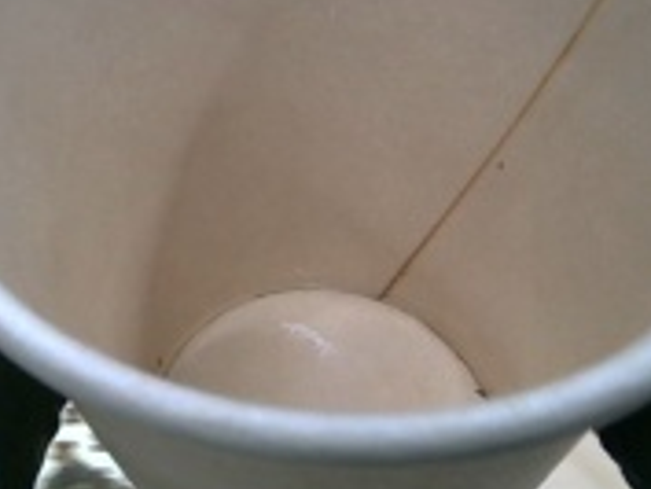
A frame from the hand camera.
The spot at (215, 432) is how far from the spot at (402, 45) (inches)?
~2.7 in
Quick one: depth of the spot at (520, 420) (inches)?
I'd say 1.8 in.
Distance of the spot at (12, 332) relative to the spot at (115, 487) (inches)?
6.9 in
